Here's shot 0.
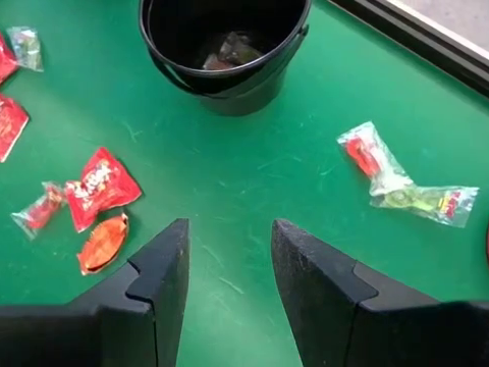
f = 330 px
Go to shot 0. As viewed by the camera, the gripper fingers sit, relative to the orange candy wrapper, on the right.
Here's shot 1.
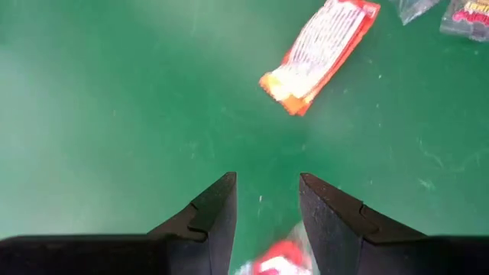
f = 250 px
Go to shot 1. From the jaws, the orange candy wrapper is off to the right as seen in the photo.
